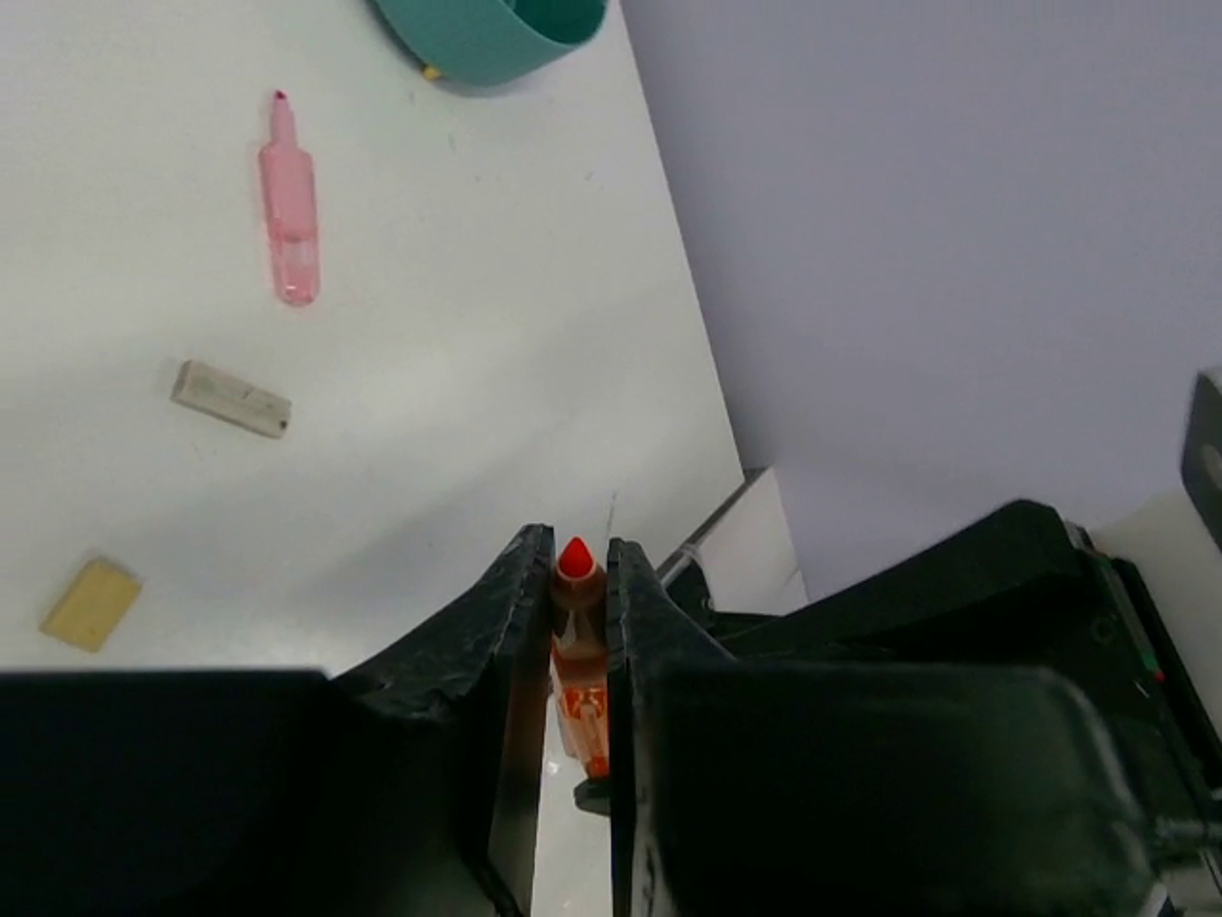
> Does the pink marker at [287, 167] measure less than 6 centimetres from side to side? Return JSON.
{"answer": true}
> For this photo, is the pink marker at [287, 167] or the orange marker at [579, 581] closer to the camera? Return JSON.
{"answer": "orange marker"}
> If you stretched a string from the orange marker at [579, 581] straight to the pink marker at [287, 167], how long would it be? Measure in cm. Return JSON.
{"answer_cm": 36.3}
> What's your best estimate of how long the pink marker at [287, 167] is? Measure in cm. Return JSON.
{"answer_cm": 11.6}
